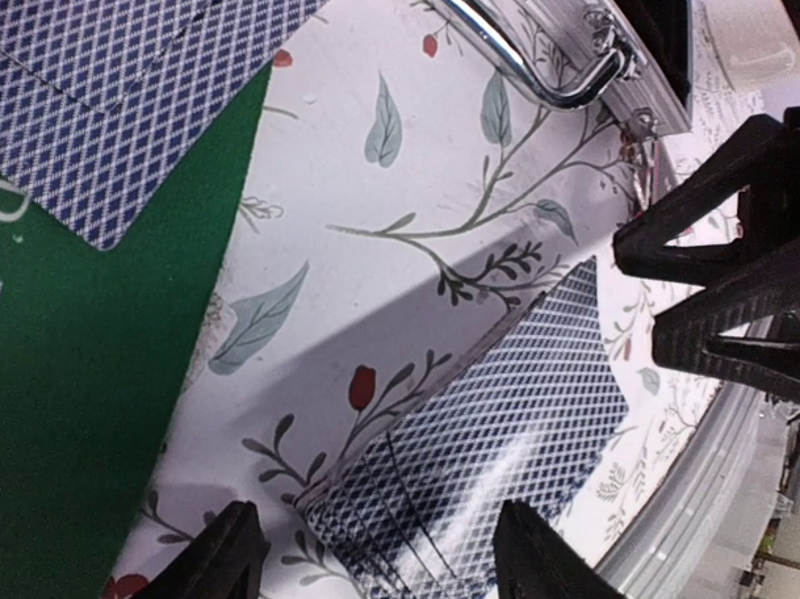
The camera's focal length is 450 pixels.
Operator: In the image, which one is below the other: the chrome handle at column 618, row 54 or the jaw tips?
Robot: the jaw tips
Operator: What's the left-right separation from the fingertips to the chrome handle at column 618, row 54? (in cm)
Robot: 8.5 cm right
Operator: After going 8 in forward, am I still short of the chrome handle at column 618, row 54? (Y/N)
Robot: N
